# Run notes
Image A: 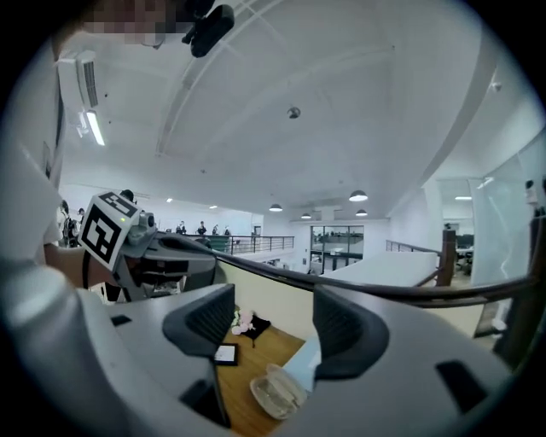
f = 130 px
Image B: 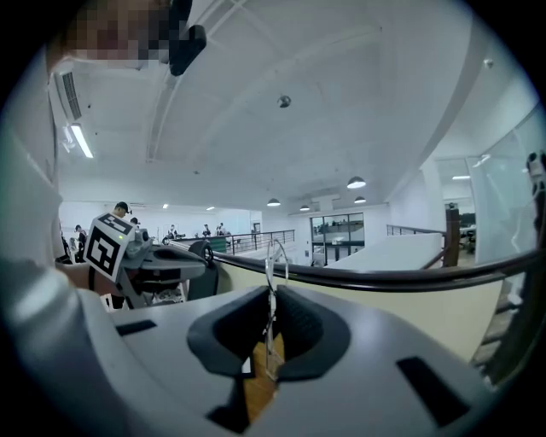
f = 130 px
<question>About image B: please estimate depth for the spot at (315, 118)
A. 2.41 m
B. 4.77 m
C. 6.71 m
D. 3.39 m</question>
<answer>A</answer>
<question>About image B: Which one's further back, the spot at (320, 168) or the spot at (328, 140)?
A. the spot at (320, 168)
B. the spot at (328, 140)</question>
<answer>A</answer>
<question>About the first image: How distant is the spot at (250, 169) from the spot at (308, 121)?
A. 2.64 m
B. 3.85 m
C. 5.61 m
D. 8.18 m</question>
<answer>A</answer>
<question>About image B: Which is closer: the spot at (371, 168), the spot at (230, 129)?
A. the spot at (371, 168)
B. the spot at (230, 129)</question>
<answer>B</answer>
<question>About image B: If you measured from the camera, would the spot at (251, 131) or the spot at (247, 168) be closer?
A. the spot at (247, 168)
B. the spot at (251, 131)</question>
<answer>B</answer>
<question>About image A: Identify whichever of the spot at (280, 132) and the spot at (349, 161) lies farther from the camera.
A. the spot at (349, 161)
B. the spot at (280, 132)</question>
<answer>A</answer>
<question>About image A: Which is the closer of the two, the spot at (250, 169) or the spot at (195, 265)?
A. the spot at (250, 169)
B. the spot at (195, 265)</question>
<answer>B</answer>
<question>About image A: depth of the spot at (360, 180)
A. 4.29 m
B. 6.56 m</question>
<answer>A</answer>
